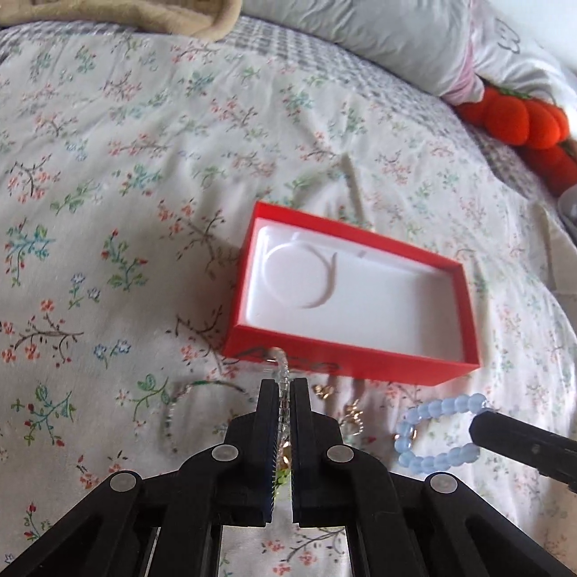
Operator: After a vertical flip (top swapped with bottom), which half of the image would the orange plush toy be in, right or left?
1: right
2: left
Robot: 1
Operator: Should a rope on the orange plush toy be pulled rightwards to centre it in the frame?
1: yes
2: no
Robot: 2
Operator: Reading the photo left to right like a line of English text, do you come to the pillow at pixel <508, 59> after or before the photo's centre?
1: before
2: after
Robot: 2
